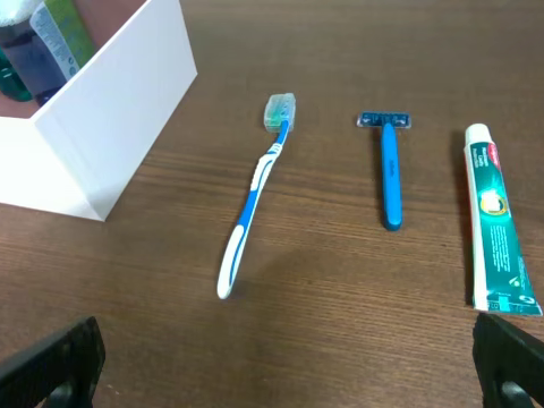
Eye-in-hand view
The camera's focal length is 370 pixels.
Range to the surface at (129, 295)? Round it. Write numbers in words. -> twenty-three centimetres
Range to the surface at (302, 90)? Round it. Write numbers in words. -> thirty-five centimetres
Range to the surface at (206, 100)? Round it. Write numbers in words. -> thirty-five centimetres
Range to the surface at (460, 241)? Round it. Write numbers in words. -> twenty-four centimetres
